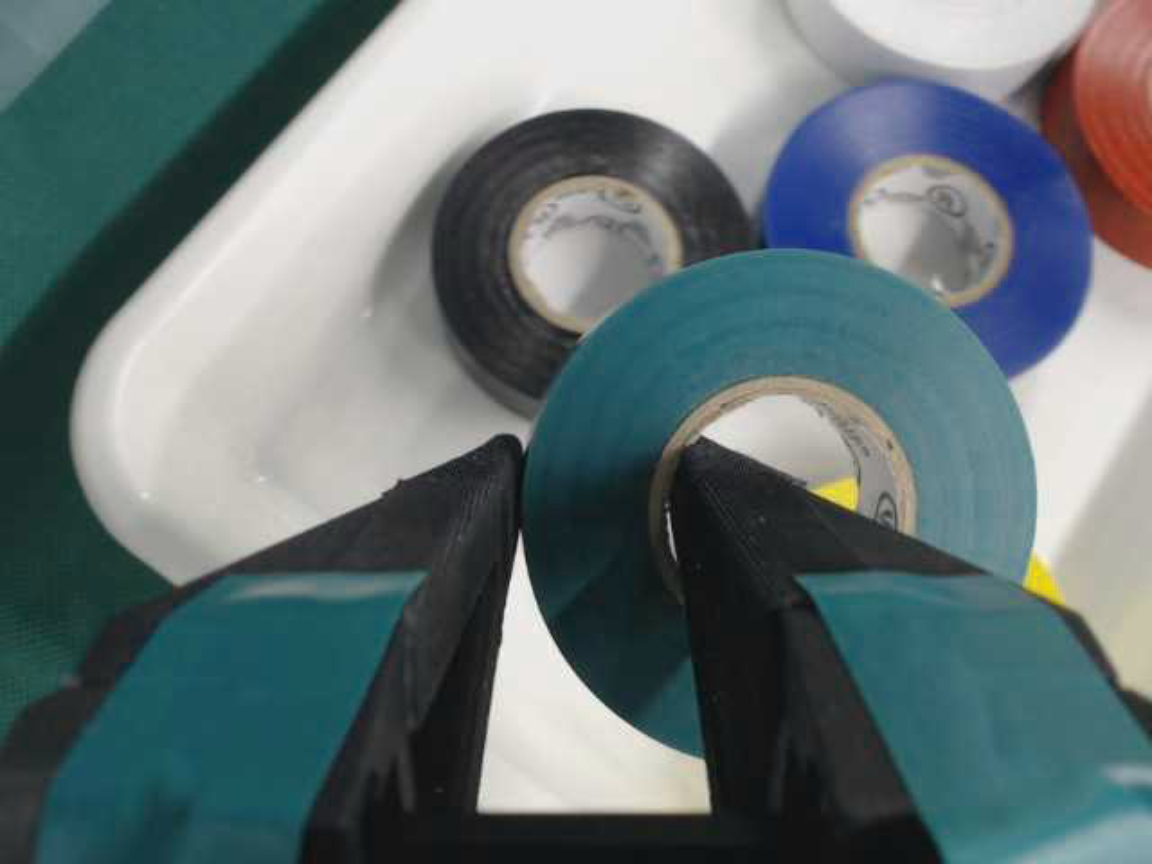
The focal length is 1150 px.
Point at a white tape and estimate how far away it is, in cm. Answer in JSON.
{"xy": [981, 45], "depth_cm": 27.0}
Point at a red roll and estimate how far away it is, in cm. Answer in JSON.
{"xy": [1098, 99], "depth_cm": 27.1}
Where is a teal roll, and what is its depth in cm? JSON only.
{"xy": [598, 585], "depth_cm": 14.4}
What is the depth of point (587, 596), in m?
0.14
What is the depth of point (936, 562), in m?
0.10
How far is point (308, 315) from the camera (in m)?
0.25
